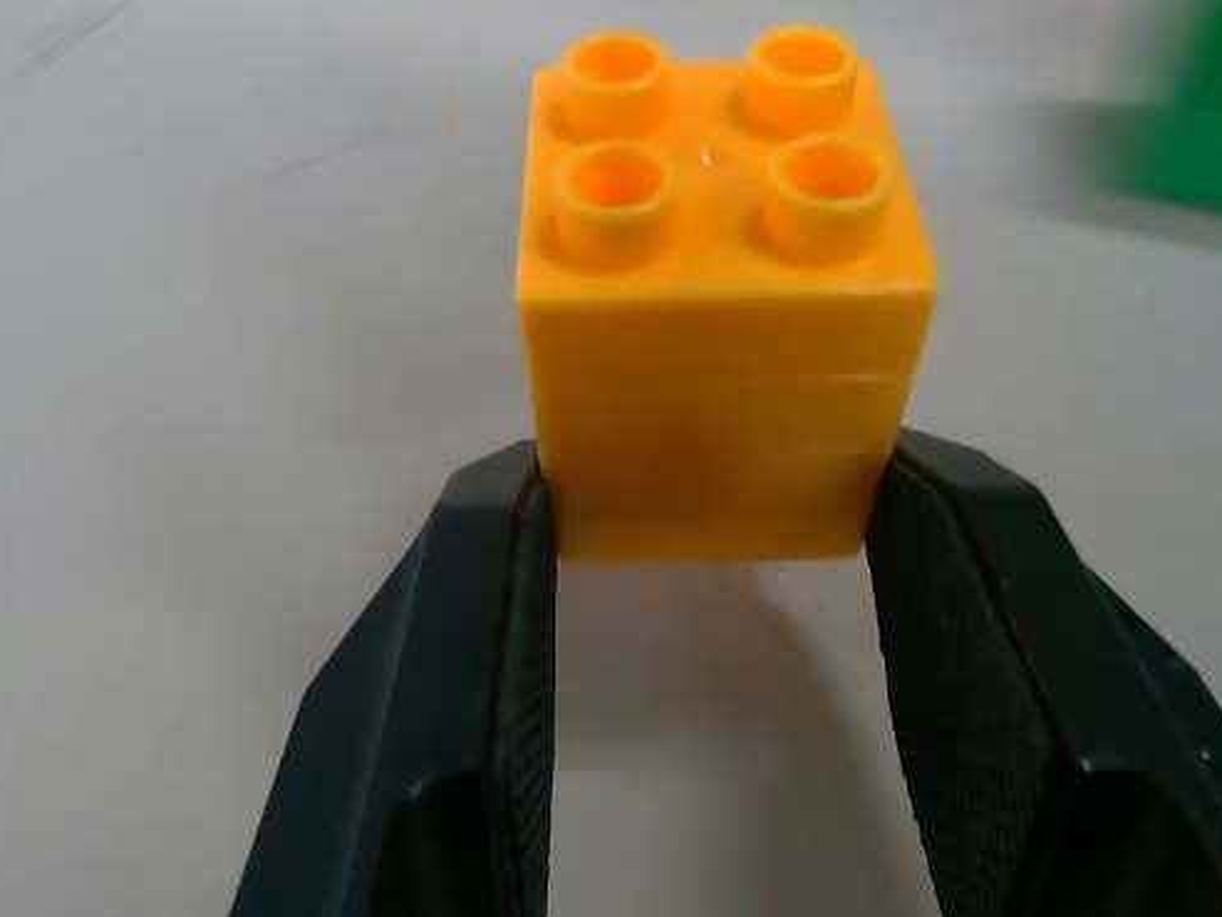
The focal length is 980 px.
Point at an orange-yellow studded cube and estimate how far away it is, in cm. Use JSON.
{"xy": [727, 271], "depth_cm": 7.5}
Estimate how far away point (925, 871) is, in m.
0.084
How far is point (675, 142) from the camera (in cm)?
8.6
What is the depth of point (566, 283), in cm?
7.6
